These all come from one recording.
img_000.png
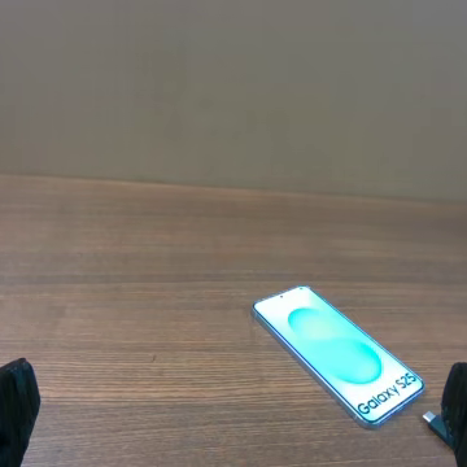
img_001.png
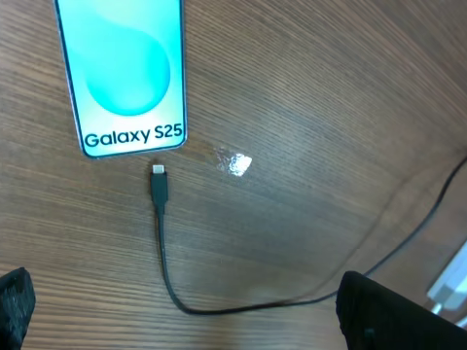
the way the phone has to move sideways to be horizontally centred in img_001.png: right.
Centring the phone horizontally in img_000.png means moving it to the left.
